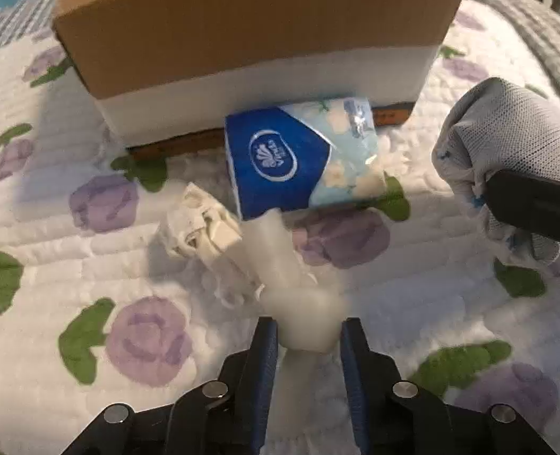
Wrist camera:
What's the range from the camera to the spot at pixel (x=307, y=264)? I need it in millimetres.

152 mm.

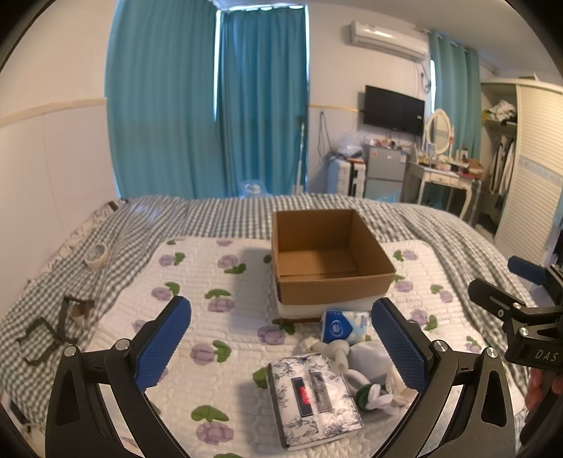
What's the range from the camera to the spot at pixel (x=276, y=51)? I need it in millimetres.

1624 mm.

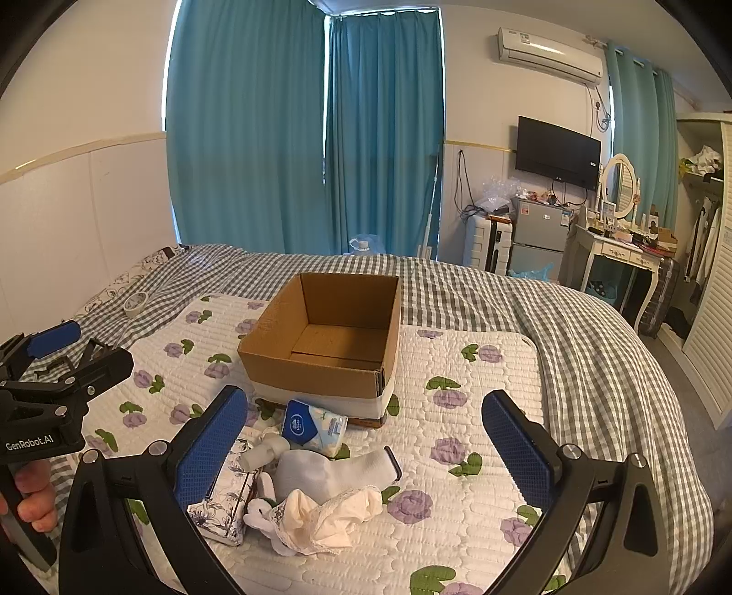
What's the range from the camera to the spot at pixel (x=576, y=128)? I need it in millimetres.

1356 mm.

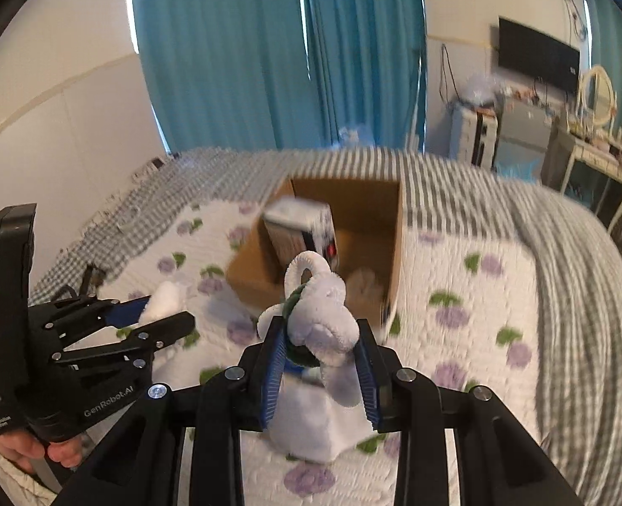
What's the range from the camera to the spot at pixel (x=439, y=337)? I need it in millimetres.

290 mm.

